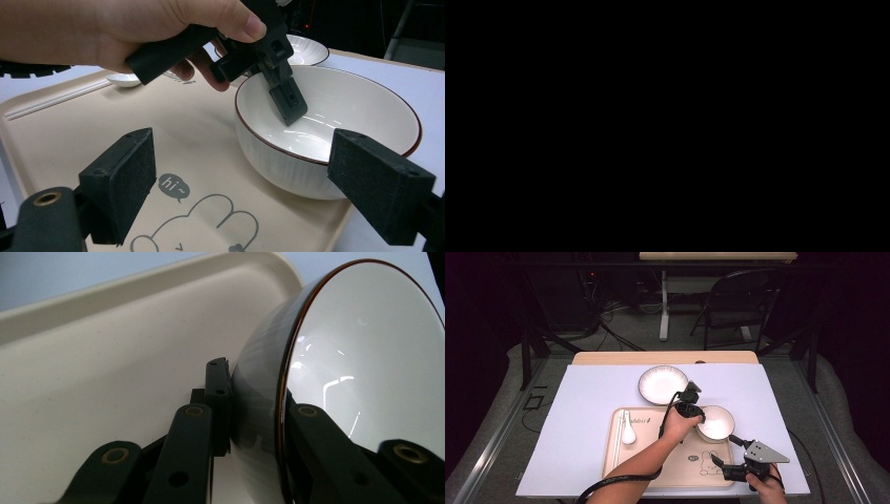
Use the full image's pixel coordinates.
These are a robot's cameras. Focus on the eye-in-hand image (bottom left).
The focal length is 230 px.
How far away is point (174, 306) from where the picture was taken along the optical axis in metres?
0.118

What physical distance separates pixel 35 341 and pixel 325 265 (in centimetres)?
18.8

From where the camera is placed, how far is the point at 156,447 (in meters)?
0.070

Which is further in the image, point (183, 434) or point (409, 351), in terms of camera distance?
point (409, 351)

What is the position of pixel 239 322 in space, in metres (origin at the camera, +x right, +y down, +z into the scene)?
(0.010, -0.033, 0.135)

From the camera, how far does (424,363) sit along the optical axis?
0.125 m

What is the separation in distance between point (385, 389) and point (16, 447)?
189mm

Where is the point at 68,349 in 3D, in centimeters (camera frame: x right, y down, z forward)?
(-6.6, -1.2, 9.7)

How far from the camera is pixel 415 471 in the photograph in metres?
0.054

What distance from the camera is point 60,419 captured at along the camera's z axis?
3.77 inches

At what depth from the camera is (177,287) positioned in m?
0.118

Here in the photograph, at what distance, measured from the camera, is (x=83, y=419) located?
0.100 m

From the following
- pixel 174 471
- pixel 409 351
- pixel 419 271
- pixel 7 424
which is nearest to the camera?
pixel 174 471

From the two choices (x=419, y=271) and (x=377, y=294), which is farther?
(x=419, y=271)

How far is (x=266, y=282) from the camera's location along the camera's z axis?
0.470ft

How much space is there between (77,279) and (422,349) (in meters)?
0.179

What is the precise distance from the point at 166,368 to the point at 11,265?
7.4cm
